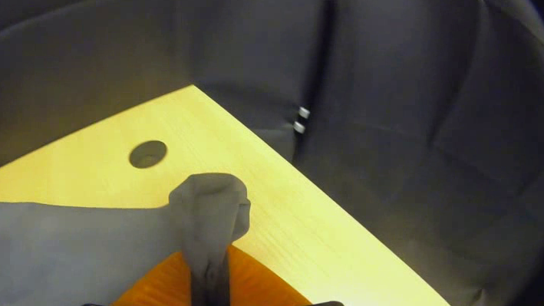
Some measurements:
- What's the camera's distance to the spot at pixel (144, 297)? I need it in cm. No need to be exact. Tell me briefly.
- Somewhere near 8 cm.
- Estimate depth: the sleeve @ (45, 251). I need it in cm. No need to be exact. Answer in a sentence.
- That's 15 cm.
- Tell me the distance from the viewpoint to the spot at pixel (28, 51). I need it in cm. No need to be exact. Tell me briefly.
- 17 cm.
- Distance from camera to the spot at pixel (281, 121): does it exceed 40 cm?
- Yep
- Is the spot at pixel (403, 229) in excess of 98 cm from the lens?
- Nope
